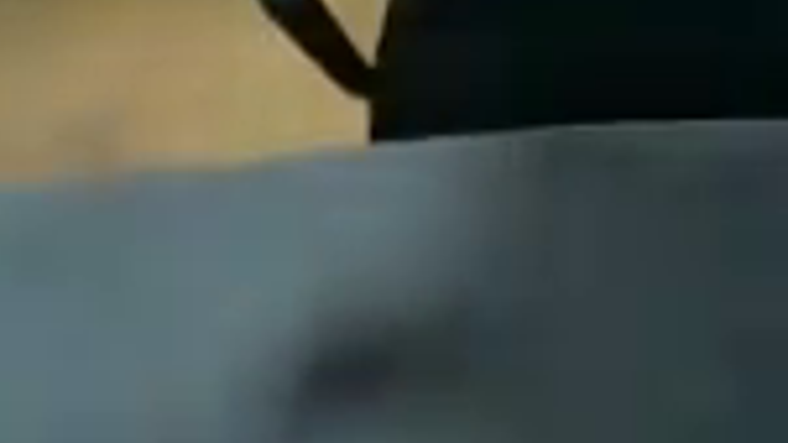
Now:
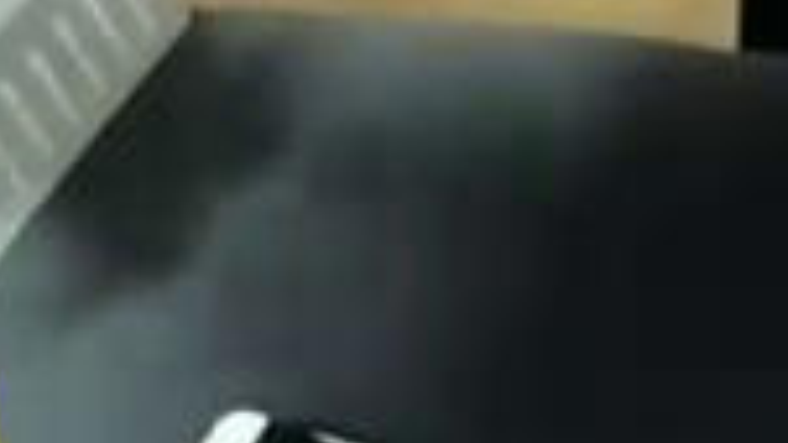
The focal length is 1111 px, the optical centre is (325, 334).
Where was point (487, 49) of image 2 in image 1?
[49, 200]
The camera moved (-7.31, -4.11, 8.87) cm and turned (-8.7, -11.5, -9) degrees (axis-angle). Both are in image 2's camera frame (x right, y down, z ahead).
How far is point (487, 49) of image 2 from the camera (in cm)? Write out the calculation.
In image 1: (49, 200)
Lens distortion: too large to triangulate
Depth by eye ~ 41.5 cm
